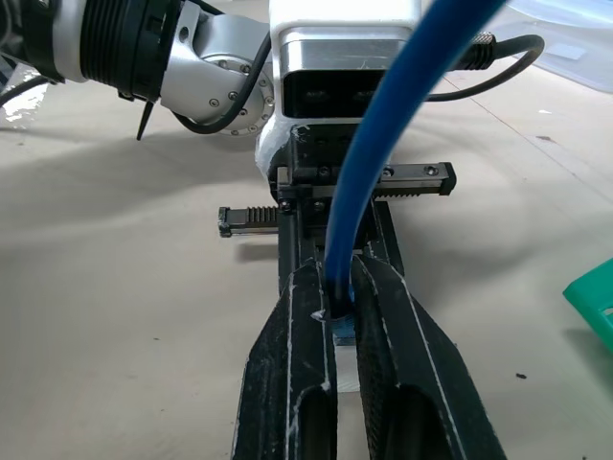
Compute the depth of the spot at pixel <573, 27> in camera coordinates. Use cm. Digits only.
31.0
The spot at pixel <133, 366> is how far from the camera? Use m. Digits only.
0.146
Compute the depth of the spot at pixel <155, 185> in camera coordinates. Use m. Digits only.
0.223
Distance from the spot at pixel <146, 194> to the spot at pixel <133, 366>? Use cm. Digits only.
10.7
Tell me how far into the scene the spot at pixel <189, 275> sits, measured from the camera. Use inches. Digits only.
7.0
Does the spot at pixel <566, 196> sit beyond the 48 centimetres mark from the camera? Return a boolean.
false
